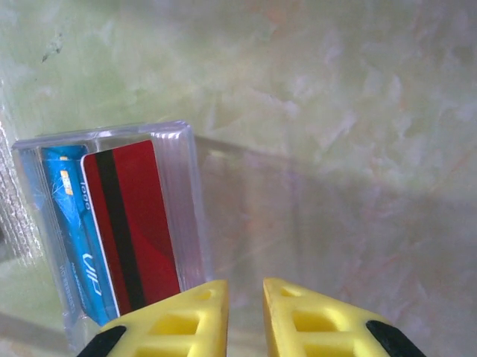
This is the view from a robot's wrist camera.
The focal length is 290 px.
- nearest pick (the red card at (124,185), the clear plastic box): the red card
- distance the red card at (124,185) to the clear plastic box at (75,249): 5.2 cm
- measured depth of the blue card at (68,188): 12.6 cm
